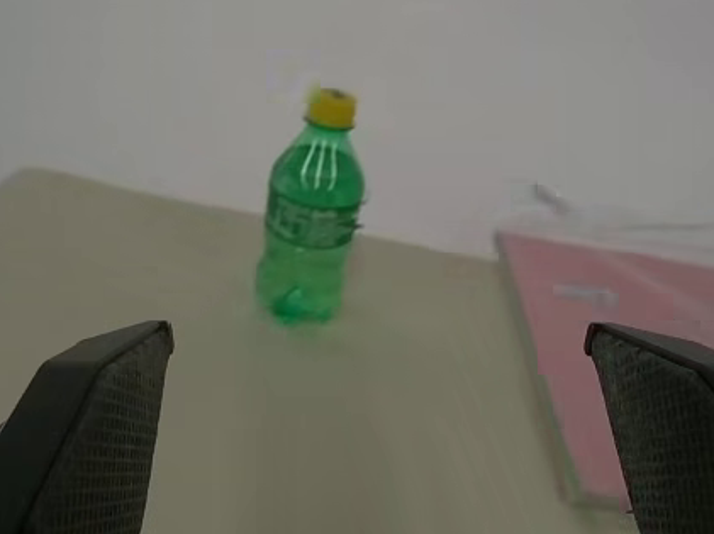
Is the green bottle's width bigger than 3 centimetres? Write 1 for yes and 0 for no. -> 1
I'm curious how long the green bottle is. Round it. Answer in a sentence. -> The estimated length of the green bottle is 16 centimetres.
